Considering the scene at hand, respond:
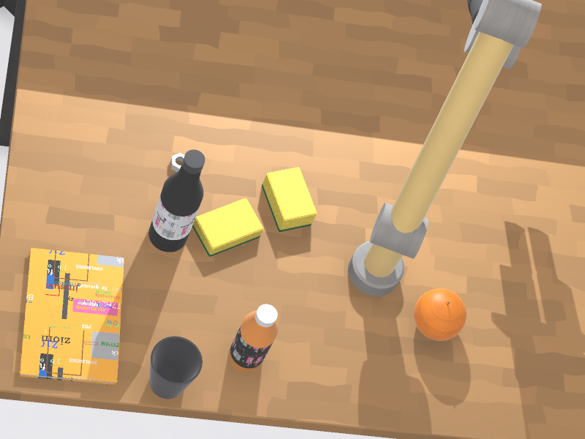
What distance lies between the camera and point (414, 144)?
2669mm

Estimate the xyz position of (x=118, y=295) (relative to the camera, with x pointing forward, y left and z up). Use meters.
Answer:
(2.406, 0.258, -0.112)

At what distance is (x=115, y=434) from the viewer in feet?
10.54

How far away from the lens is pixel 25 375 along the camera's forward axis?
7.618 ft

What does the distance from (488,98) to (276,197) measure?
460 mm

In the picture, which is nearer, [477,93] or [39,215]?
[477,93]

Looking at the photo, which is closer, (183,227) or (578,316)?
(183,227)

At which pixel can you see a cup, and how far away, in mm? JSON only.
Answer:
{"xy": [173, 366], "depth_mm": 2373}

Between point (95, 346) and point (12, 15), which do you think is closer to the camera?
point (95, 346)

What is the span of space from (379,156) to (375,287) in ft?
0.84

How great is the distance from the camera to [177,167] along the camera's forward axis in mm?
2530

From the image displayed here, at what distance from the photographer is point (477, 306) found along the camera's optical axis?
2550 millimetres

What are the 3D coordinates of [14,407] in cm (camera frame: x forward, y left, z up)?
(319.1, 54.6, -36.8)

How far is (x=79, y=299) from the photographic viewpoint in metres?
2.39

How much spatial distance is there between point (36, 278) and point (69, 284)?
50 mm

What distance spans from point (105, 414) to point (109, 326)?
2.907 ft

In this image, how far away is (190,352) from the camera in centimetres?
232.9

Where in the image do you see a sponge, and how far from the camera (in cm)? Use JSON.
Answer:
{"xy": [289, 199], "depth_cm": 251.7}

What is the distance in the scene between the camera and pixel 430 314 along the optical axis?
2.45 metres
